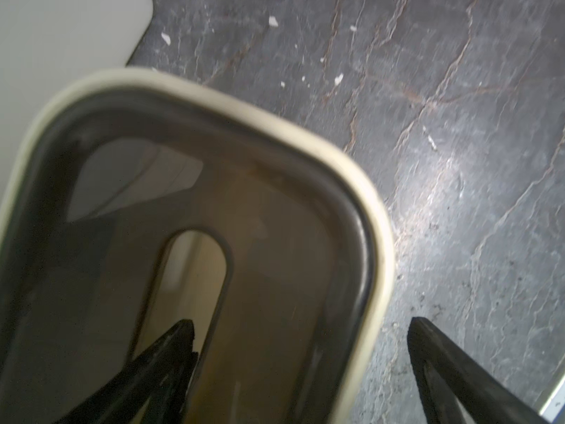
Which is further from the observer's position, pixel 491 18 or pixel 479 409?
pixel 491 18

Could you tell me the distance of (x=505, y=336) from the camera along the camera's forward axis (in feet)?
0.416

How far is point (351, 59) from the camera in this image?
0.414 feet

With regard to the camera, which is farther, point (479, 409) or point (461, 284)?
point (461, 284)

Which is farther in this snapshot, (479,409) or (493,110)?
(493,110)

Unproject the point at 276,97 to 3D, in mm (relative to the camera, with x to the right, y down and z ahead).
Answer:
(-3, -61, 133)

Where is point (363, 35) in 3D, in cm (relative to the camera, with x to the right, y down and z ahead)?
(4.5, -9.1, 12.4)

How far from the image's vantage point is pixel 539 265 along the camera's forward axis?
0.122 m

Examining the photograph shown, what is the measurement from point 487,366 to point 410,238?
0.273ft

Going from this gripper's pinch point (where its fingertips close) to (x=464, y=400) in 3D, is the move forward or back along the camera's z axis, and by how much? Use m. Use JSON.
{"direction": "back", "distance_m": 0.038}

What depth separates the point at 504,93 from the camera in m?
0.118

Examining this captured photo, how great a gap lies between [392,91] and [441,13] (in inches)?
1.86

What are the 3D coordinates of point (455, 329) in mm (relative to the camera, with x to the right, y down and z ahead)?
(99, 63, 130)

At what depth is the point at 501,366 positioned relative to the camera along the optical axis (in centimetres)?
12.8

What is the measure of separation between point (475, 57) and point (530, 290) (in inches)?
4.97

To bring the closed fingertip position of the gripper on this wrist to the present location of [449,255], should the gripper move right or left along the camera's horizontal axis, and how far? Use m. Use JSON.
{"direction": "right", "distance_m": 0.086}

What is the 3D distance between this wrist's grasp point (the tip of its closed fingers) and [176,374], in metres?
0.046

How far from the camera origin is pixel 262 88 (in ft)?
0.437

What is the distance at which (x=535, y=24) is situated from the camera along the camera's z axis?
0.113m

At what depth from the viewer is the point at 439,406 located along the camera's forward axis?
7.3cm

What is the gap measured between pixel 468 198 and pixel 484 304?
0.187ft

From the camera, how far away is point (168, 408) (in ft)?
0.277

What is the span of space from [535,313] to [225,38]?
0.228m

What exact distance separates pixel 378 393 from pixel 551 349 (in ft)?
0.331

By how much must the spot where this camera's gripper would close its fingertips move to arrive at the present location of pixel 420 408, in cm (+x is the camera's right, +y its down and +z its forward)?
(7.2, 6.0, 3.9)
